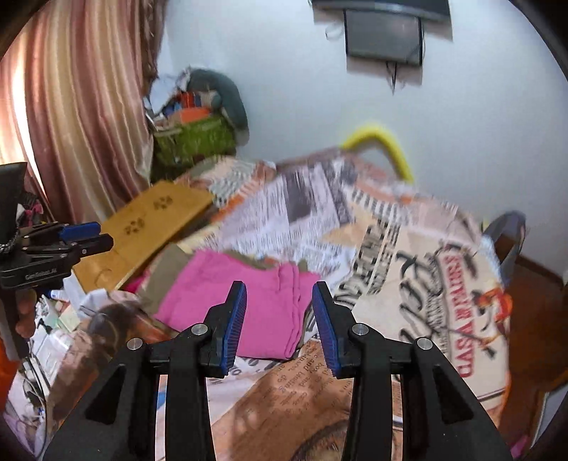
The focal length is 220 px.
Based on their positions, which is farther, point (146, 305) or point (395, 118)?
point (395, 118)

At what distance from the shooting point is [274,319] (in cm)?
29.9

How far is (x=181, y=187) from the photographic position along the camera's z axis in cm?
77.5

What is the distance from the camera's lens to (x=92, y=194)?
1.096 metres

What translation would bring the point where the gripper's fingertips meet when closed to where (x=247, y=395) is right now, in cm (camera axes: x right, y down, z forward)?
(-3.6, 15.0, 7.4)

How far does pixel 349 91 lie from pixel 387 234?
100.7 centimetres

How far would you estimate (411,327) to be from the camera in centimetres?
26.7

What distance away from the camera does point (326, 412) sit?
18.5cm

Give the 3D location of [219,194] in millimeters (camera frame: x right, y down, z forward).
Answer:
(-222, -155, 809)

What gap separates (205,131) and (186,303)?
1.294m

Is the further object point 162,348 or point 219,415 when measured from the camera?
point 219,415

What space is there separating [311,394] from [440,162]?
4.360 ft

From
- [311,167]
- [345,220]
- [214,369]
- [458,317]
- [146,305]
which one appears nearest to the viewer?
[214,369]

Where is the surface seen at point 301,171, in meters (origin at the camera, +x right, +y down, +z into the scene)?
(0.065, -0.176, 0.580)

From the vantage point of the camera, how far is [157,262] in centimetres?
42.9

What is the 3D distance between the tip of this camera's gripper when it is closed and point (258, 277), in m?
0.249

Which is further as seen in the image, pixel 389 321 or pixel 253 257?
pixel 253 257

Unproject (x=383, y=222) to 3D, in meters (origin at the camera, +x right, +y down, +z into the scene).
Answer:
(0.241, -0.029, 0.458)

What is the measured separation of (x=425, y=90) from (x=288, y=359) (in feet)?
4.285

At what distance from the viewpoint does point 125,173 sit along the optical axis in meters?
1.269

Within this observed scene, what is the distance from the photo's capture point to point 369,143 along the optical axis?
3.703ft

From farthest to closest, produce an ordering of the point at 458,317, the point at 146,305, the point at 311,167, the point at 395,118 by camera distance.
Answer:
the point at 395,118, the point at 311,167, the point at 146,305, the point at 458,317

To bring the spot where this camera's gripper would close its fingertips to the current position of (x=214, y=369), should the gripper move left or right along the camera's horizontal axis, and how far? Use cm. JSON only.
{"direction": "left", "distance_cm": 2.4}

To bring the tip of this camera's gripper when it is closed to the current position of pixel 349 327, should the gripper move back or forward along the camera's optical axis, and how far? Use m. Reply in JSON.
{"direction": "back", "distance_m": 0.048}

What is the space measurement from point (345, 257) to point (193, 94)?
1.492 m

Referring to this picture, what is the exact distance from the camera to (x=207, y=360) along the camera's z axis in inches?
2.64

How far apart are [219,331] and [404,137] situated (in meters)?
1.329
